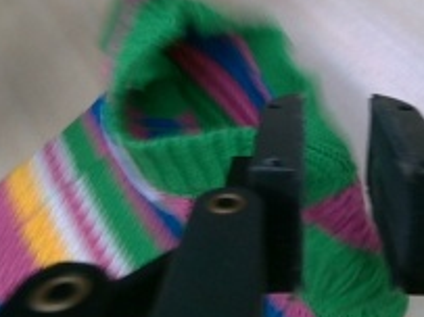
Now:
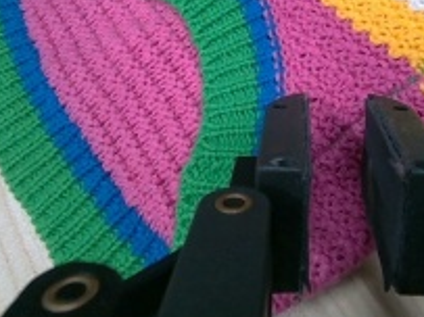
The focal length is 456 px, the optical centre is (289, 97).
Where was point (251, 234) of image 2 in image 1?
on the gripper
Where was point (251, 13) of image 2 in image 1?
hidden
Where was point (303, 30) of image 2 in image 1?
hidden
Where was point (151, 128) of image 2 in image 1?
out of view
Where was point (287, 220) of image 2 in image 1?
on the gripper
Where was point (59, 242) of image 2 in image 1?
out of view
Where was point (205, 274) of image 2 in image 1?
on the gripper
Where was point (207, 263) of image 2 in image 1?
on the gripper
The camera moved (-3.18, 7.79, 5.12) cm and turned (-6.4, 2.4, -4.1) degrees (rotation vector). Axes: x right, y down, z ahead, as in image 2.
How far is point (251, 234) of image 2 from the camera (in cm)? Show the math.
Same point in image 1: it moves with the camera, so can't triangulate
Depth by eye: about 5.9 cm
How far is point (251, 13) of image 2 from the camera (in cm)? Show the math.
Same point in image 1: hidden, so can't triangulate
Depth by eye: about 11.0 cm
